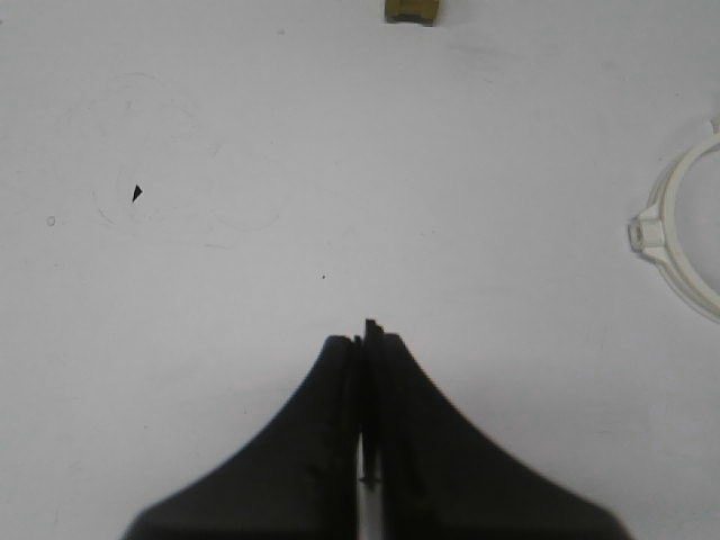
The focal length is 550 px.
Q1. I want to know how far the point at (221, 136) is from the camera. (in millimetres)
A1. around 343 millimetres

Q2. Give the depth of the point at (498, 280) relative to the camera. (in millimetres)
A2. around 325 millimetres

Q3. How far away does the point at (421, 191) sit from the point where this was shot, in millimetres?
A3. around 338 millimetres

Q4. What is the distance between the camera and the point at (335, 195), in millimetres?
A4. around 336 millimetres

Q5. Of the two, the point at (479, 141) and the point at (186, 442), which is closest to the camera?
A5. the point at (186, 442)

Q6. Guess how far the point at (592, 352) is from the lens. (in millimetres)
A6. around 316 millimetres

